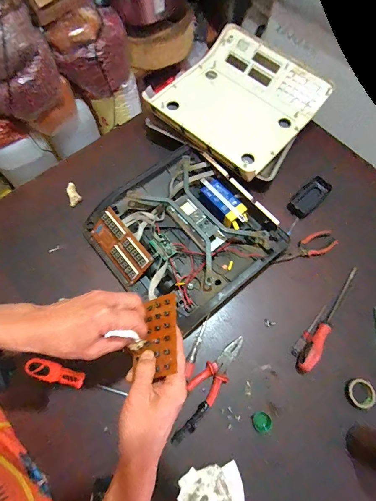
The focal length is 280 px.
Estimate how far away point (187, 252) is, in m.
0.569
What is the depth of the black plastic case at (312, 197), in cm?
67.3
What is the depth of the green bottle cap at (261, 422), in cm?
50.2
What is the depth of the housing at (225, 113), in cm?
70.4
